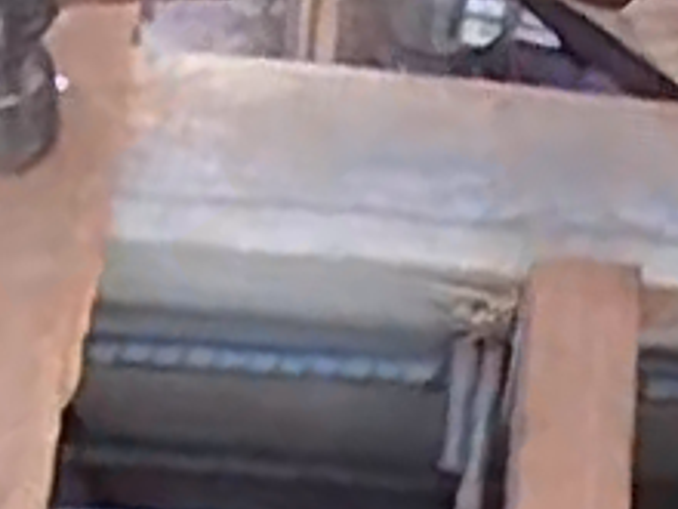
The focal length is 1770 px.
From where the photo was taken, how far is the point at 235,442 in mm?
664

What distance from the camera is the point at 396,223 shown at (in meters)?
0.56

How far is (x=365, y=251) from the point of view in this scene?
553 millimetres

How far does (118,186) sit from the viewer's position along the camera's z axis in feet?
1.79

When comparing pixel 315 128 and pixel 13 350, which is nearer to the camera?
pixel 13 350

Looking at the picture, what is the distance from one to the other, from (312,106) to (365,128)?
0.02m

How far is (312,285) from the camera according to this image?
0.57 m

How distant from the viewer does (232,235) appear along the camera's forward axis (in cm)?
55.4

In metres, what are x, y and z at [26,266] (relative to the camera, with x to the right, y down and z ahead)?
(-0.092, 0.004, 0.524)

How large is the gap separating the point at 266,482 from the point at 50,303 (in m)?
0.17

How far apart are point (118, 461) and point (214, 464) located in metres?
0.04

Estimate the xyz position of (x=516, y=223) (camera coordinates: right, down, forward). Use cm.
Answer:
(5.6, -1.0, 56.0)

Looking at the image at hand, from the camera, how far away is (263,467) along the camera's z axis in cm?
66.8

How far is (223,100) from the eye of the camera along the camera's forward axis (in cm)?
57.1

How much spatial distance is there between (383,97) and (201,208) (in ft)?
0.24

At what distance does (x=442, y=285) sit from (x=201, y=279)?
3.00 inches

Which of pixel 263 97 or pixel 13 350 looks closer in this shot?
pixel 13 350

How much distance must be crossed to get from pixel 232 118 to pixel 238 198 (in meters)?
0.03

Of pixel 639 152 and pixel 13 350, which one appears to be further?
pixel 639 152

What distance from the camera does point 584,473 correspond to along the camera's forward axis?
1.653 feet

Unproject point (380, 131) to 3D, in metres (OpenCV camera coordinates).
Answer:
(0.014, -0.040, 0.578)
